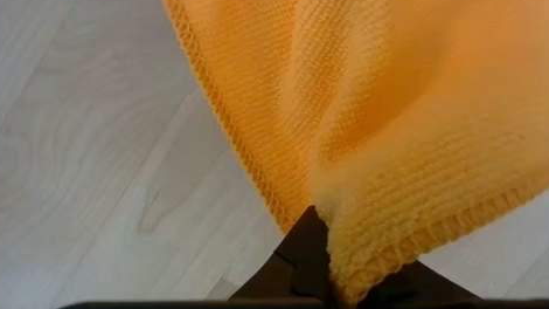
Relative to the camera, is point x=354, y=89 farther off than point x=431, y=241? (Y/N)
Y

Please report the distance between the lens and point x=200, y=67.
11.6 centimetres

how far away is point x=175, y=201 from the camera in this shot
13.4 centimetres

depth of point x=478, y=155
7.7 centimetres

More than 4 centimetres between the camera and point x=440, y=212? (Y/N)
Y

